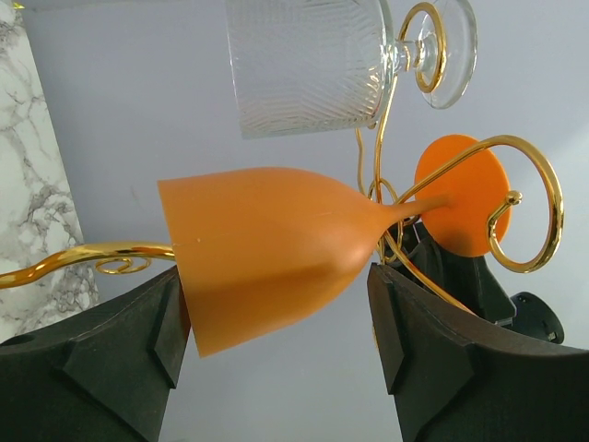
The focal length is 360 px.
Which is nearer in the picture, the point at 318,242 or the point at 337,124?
the point at 318,242

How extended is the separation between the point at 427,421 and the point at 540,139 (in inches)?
26.85

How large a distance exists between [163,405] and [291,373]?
1.883ft

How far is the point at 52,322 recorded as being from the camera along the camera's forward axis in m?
0.401

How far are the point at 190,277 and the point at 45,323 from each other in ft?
1.211

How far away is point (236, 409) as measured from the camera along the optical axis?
2.113 feet

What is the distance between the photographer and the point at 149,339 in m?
0.103

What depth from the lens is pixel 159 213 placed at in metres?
0.556

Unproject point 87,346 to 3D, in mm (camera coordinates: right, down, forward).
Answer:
(-42, 25, 73)

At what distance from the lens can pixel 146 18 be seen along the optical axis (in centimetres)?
49.9

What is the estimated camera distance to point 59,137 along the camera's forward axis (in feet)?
1.623

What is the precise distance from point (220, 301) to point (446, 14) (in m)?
0.171

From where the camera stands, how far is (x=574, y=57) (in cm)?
58.7

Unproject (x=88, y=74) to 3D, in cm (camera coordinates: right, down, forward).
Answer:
(-28.4, -20.1, 49.7)

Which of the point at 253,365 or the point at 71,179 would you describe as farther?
the point at 253,365

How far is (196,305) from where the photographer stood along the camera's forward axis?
12.2 cm

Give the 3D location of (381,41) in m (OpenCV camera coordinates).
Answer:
(0.039, -0.080, 0.162)

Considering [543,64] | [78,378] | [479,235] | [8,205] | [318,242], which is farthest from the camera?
[543,64]

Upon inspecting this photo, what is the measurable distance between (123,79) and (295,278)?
497mm

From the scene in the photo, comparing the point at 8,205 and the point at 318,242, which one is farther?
the point at 8,205

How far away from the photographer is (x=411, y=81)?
1.863 feet

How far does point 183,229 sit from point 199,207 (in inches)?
0.45

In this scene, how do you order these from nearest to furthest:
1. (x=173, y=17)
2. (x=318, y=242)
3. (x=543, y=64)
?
(x=318, y=242)
(x=173, y=17)
(x=543, y=64)
